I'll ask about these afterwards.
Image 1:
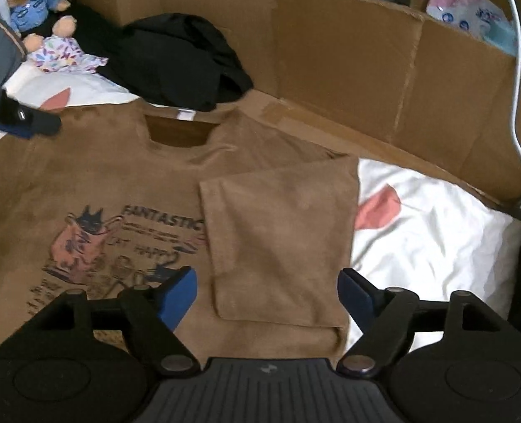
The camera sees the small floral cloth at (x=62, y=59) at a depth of 59 centimetres.
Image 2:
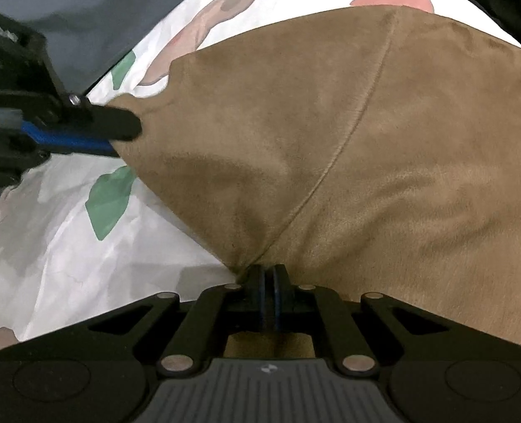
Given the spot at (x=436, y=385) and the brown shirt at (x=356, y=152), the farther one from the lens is the brown shirt at (x=356, y=152).
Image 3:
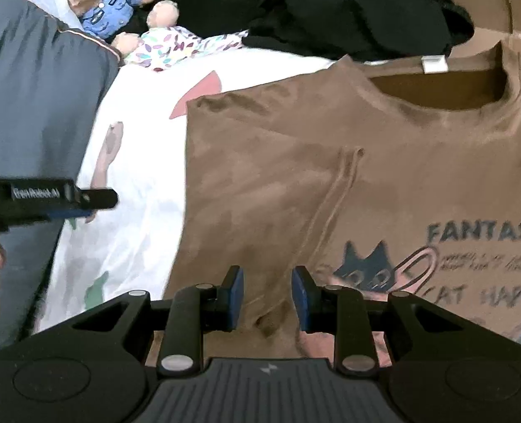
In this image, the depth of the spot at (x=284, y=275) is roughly 25 centimetres.
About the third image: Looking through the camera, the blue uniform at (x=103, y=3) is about 46 centimetres away.
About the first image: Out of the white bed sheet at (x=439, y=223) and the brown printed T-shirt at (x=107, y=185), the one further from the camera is the brown printed T-shirt.
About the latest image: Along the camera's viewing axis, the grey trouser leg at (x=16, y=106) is 35 centimetres out.
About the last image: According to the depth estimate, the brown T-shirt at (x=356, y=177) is 26 centimetres from the camera.
